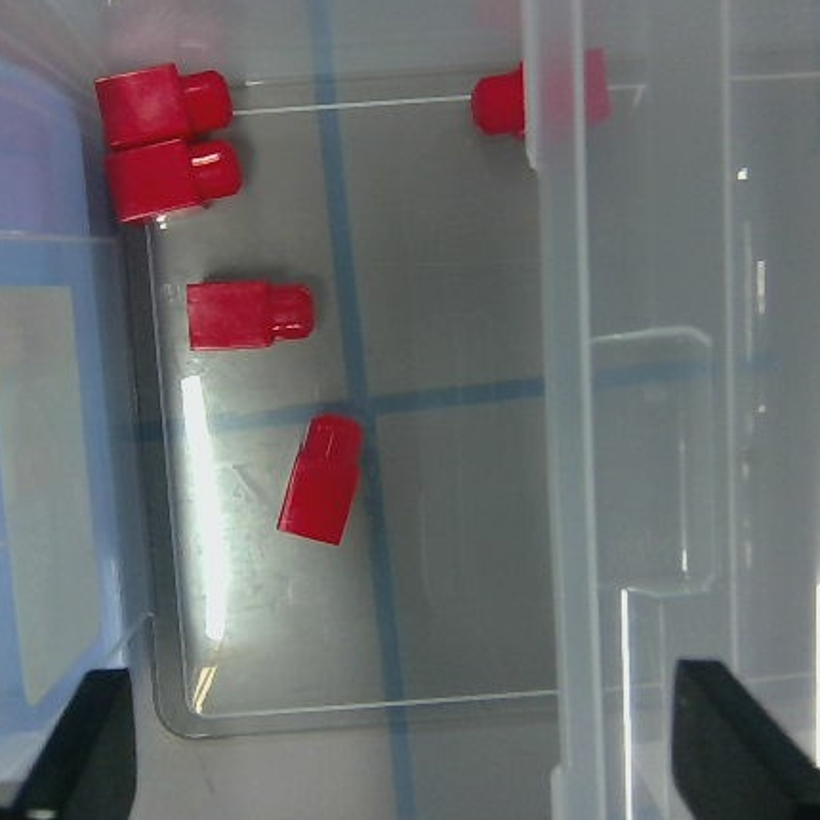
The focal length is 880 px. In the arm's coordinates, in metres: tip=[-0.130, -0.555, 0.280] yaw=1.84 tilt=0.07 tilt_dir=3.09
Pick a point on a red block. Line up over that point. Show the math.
Red block: pixel (321, 487)
Going straight down, the gripper lands at: (349, 461)
Offset right in the picture ≈ -0.013 m
Offset up in the picture ≈ -0.011 m
Picture right, in the arm's axes = (cos(yaw), sin(yaw)) = (cos(1.84), sin(1.84)) = (-0.266, 0.964)
Picture up, in the arm's axes = (-sin(yaw), cos(yaw)) = (-0.964, -0.266)
Move = offset right × picture right + offset up × picture up = -0.013 × (-0.266, 0.964) + (-0.011) × (-0.964, -0.266) = (0.014, -0.010) m
Target = tip + move = (-0.130, -0.555) + (0.014, -0.010) = (-0.116, -0.565) m
Distance to move = √(0.014² + (-0.010)²) = 0.017 m
Lined up before moving (within 0.02 m)? 0.017 < 0.02, so yes
